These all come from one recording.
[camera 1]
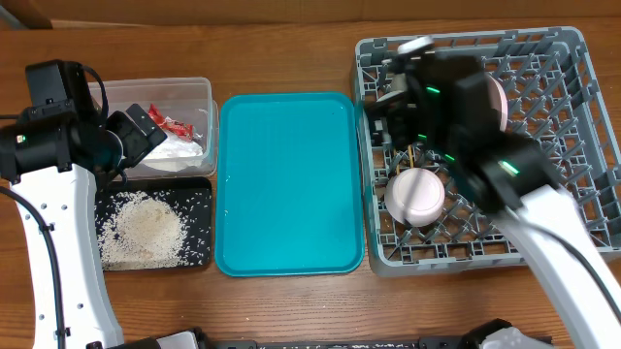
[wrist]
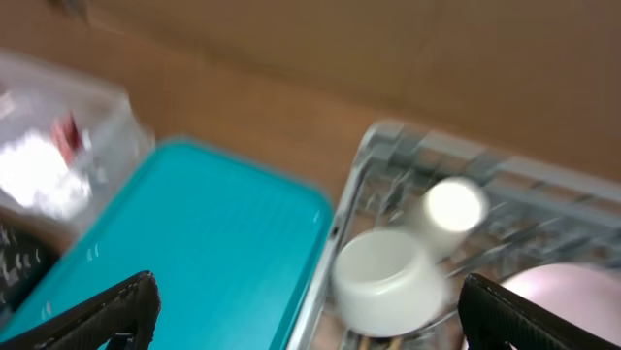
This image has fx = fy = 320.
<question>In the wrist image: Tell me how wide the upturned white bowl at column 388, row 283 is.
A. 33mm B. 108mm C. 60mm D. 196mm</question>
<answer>B</answer>
